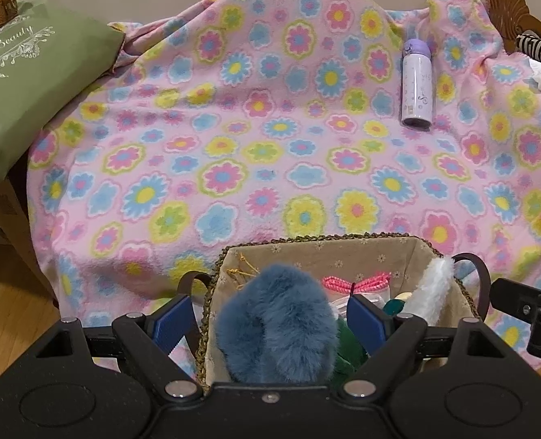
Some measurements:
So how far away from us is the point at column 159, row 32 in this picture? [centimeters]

52.7

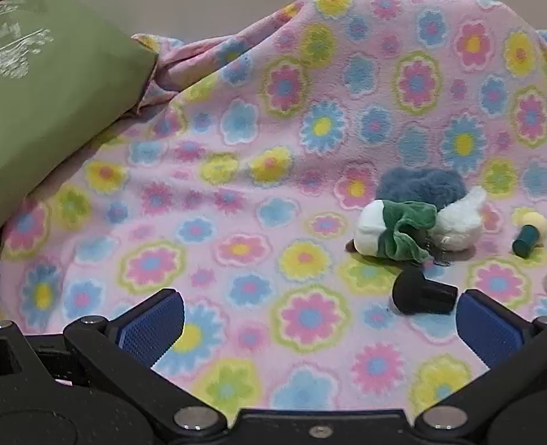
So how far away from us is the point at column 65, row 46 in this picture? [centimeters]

46.4

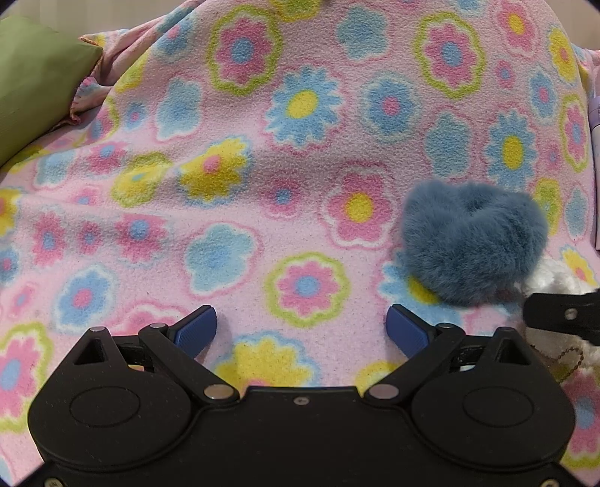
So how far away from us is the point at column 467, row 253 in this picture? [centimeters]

12.7

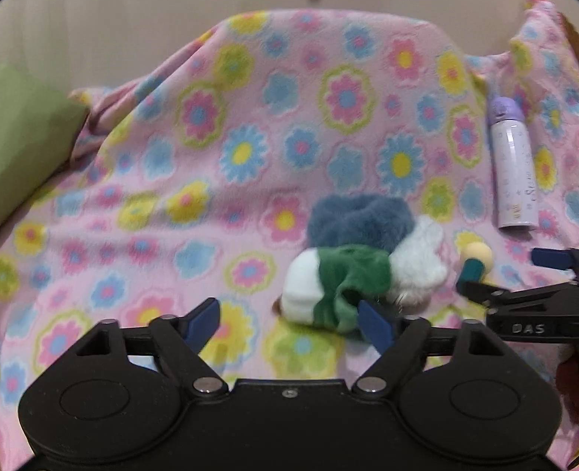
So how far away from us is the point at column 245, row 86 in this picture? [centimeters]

29.0

